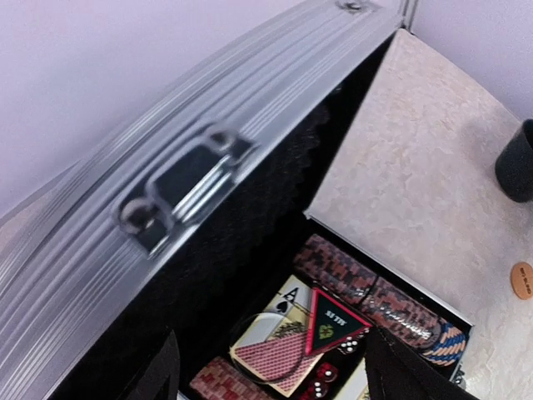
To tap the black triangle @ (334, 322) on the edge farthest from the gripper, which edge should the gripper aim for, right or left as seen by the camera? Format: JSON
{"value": "right"}
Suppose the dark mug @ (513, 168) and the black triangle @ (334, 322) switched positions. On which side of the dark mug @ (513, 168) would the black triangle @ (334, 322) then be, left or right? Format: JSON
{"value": "right"}
